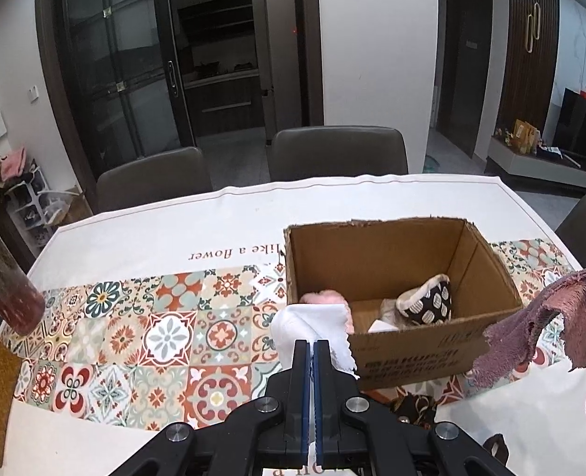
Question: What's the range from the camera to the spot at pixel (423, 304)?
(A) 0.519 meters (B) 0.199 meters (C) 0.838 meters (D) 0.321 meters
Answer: D

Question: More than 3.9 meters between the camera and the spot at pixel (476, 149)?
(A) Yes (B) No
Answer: B

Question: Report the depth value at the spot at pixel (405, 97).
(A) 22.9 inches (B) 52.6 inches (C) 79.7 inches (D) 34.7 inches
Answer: B

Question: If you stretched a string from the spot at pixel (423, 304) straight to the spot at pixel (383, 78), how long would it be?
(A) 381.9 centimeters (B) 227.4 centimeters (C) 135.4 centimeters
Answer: C

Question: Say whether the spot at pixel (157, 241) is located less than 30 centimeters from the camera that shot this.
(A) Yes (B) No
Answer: B

